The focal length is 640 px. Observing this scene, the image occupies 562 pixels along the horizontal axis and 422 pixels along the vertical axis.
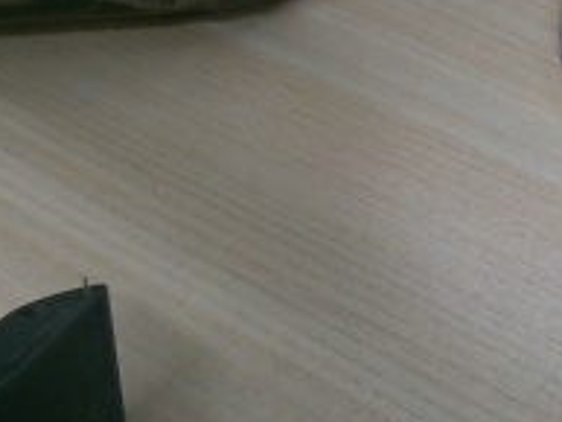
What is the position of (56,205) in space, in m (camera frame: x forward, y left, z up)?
(0.120, 0.040, 0.001)

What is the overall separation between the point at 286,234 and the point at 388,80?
0.040 meters

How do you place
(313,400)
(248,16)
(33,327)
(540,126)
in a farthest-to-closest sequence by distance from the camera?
1. (248,16)
2. (540,126)
3. (313,400)
4. (33,327)

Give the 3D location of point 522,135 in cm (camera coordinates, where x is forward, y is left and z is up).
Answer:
(11.7, -4.6, 1.5)

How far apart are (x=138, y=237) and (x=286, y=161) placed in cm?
3.0

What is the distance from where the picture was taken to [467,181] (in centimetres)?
11.3

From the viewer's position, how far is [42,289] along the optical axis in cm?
11.2

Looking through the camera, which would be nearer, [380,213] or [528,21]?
[380,213]

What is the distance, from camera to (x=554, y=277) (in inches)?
3.97

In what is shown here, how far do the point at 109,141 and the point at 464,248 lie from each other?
7.0 cm

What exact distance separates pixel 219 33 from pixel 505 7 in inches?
2.42

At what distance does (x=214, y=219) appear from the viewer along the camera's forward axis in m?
0.115

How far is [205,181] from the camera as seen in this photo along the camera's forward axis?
0.120 meters

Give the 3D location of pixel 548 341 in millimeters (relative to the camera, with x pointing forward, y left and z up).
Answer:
(95, -43, -21)

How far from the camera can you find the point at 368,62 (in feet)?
0.430

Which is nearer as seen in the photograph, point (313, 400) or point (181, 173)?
point (313, 400)

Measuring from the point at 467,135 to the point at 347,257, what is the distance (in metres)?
0.035

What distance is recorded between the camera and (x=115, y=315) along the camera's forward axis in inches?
4.22

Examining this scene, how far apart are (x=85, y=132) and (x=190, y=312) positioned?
45mm

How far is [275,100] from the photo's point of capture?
128 millimetres

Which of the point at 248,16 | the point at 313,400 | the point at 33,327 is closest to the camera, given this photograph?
the point at 33,327

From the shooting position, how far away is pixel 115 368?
8.1 centimetres
